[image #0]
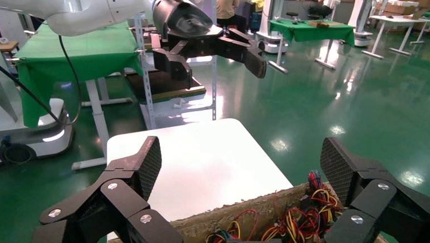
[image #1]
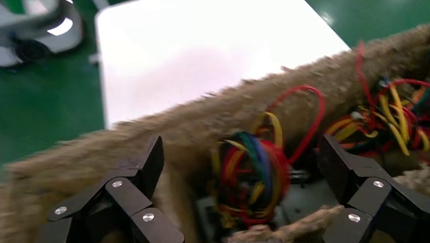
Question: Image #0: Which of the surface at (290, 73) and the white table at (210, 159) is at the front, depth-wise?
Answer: The white table at (210, 159).

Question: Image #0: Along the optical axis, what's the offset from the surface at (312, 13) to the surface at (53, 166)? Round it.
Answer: About -10 feet.

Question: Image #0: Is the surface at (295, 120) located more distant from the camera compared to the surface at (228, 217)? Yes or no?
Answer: Yes.

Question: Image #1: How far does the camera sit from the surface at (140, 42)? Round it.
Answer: About 2 feet.

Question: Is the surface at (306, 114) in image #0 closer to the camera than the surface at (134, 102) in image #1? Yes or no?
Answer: No.

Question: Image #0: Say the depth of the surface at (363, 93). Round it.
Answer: About 10 feet.

